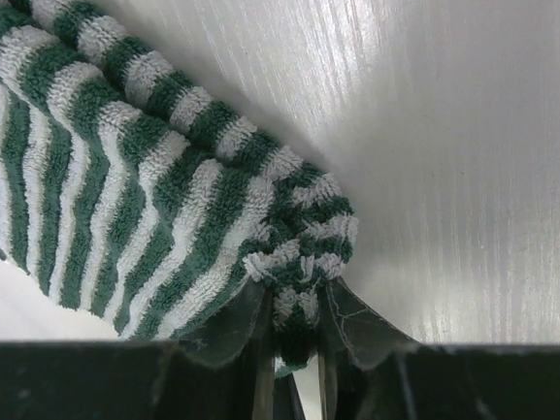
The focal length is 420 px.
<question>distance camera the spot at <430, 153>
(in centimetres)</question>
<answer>11.5 centimetres</answer>
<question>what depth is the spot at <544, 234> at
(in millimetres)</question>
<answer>117 millimetres</answer>
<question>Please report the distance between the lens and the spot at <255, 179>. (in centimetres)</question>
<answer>13.0 centimetres</answer>
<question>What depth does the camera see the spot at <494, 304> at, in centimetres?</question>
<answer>14.2 centimetres</answer>
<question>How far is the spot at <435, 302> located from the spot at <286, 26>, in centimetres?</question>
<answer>10.9 centimetres</answer>
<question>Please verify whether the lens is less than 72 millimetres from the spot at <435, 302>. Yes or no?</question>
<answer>No</answer>
